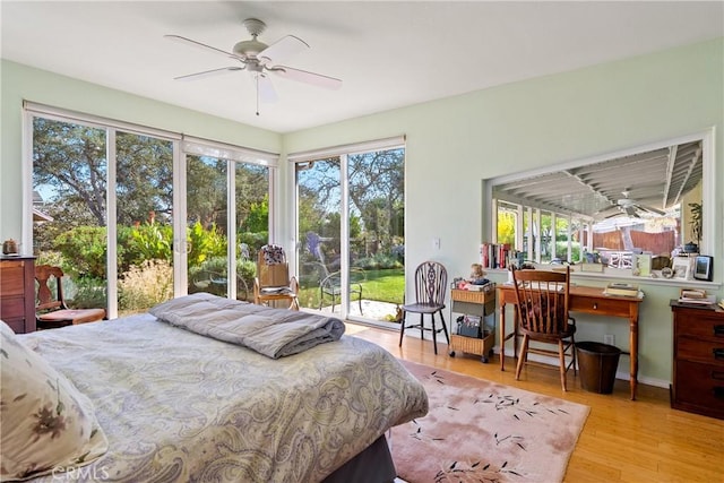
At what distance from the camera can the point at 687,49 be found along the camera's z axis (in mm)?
2732

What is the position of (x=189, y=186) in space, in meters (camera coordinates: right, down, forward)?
(-1.97, -0.63, 4.32)

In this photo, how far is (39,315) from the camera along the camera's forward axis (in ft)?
10.5

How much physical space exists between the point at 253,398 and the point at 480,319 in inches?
106

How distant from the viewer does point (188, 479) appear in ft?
3.12

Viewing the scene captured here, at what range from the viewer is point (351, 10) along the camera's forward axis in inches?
91.3

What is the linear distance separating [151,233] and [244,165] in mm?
1499

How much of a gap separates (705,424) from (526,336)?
111cm

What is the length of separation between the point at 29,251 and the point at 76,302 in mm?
601

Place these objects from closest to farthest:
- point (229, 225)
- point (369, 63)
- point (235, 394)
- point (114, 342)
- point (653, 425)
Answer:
point (235, 394)
point (114, 342)
point (653, 425)
point (369, 63)
point (229, 225)

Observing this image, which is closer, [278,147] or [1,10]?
[1,10]

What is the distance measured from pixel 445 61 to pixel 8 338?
3081 mm

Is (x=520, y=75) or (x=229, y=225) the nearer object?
(x=520, y=75)

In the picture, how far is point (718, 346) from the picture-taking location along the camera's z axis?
2.39 meters

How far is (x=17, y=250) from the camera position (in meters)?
2.92

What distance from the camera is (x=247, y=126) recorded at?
4.88 meters

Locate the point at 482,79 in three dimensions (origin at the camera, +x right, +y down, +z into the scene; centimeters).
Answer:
(108, -146, 340)

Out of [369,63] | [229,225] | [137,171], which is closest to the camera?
[369,63]

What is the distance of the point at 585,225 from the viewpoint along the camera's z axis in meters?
3.27

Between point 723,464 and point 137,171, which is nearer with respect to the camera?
point 723,464

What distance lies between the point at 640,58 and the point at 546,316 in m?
2.10

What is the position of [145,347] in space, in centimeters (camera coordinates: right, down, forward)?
(-97, 48, 170)

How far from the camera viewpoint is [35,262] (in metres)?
3.03
